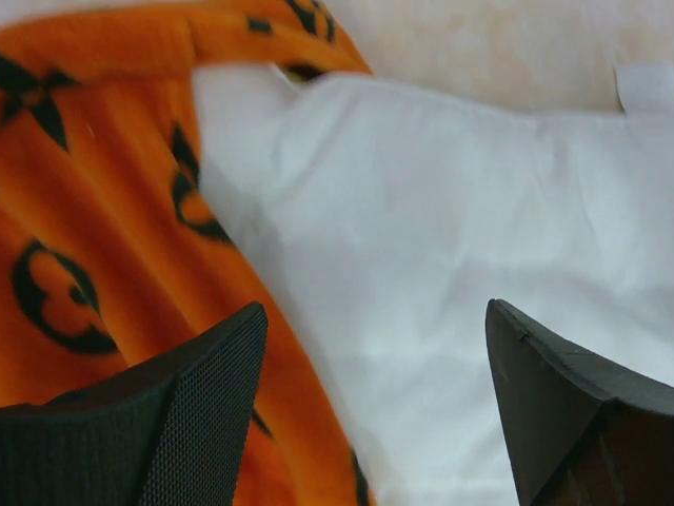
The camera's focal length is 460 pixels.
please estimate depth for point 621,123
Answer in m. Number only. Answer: 0.255
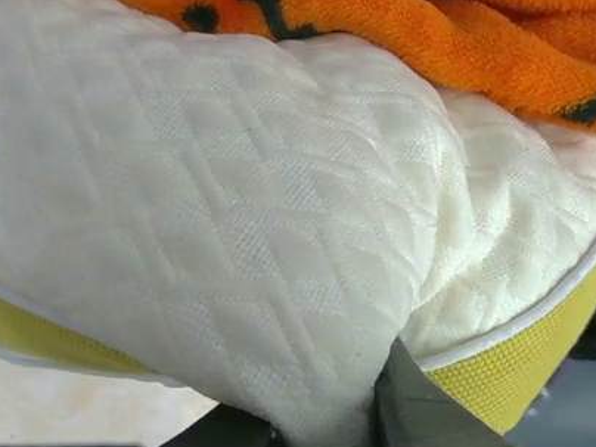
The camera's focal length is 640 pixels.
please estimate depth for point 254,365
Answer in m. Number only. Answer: 0.100
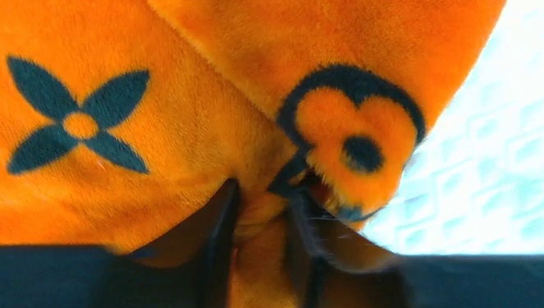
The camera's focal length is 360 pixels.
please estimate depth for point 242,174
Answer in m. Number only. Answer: 0.128
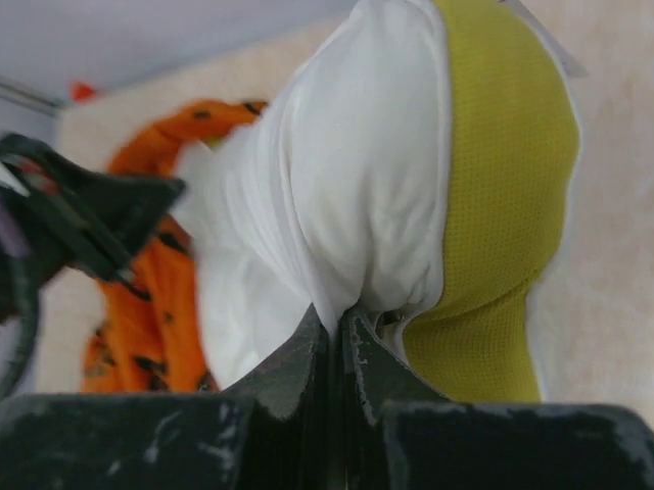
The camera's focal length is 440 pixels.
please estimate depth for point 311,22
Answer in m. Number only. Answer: 0.598
